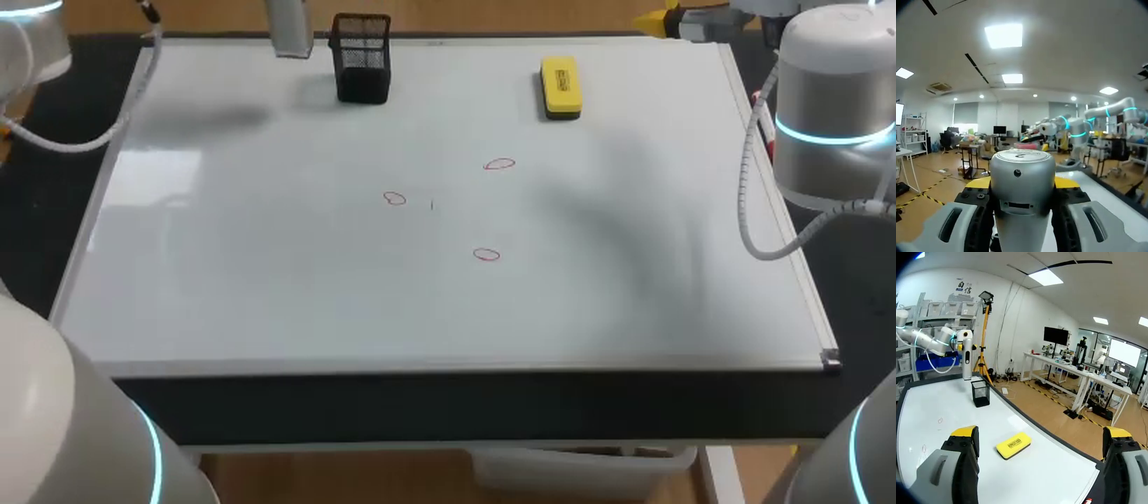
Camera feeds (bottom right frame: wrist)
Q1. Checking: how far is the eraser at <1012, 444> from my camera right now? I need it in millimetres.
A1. 280 millimetres

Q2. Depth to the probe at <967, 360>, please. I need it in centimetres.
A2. 44.8 centimetres

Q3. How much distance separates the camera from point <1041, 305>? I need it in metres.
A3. 3.004 metres

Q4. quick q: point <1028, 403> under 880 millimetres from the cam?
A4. No

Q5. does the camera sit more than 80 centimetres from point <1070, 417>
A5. Yes

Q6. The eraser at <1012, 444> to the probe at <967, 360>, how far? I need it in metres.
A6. 0.382 metres

